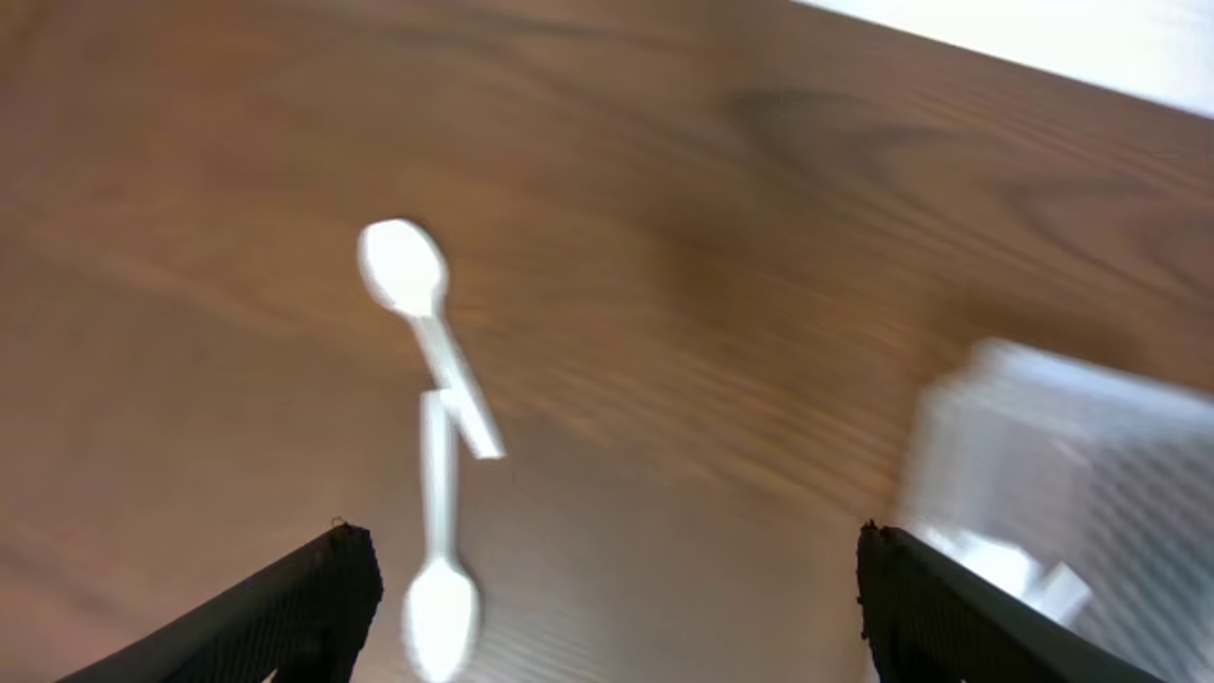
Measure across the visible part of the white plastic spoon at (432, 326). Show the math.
Actual size ≈ 17.9 cm
Opposite edges: (380, 222), (497, 456)
Size in the image = √((497 − 380)² + (456 − 222)²) = 262 px
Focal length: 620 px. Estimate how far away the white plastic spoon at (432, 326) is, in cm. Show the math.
Depth = focal length × actual size / size in the image = 620 × 17.9 / 262 = 42.4 cm
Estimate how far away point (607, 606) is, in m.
0.37
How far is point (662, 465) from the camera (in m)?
0.39
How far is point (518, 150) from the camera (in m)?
0.44
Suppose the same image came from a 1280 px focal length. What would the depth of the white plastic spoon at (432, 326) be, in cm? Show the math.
Depth = focal length × actual size / size in the image = 1280 × 17.9 / 262 = 87.5 cm
